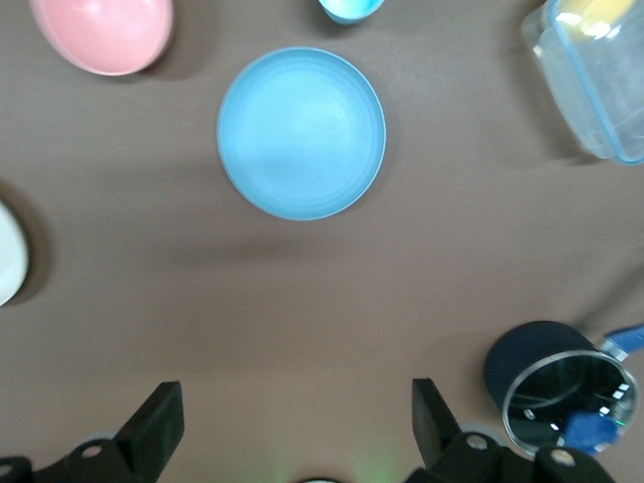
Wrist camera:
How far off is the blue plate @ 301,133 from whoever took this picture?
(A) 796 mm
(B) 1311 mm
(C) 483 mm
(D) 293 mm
(C)
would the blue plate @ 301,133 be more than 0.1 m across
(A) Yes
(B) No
(A)
